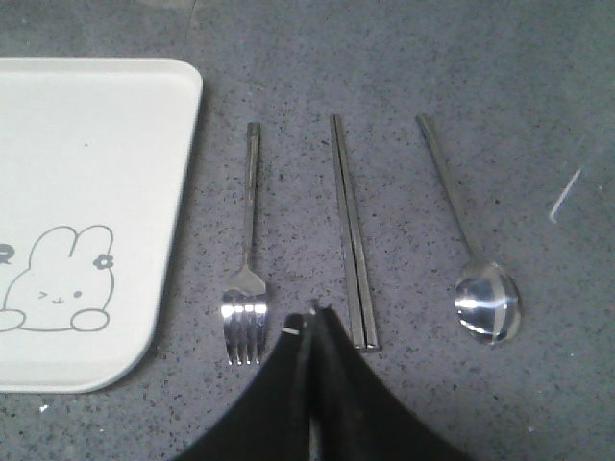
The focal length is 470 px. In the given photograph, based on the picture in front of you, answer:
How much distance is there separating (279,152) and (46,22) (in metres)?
0.28

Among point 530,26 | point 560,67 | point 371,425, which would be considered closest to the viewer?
point 371,425

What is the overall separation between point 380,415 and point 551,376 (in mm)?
217

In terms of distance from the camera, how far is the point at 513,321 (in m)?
0.26

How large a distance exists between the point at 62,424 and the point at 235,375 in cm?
8.5

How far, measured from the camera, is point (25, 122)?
358 mm

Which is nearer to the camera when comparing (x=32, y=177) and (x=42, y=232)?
(x=42, y=232)

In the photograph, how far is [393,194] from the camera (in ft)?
1.04

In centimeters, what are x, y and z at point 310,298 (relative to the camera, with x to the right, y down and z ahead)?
(0.4, 4.6, 27.3)

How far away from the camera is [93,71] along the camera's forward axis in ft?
1.27

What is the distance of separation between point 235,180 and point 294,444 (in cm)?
27.1

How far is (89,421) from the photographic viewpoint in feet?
0.77

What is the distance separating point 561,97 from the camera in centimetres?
37.7

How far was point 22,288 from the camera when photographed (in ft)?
0.90

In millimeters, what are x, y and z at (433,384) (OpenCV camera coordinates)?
(66, 85, 244)

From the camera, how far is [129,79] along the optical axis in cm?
38.5

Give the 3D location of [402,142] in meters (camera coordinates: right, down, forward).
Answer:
(0.071, -0.056, 0.347)

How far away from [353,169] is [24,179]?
225mm

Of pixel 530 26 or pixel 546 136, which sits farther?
pixel 530 26

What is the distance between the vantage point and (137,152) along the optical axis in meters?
0.34

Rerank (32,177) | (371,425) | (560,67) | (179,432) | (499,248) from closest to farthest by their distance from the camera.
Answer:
(371,425) → (179,432) → (499,248) → (32,177) → (560,67)

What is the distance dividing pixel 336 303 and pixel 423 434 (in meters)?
0.21

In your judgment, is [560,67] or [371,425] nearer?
[371,425]
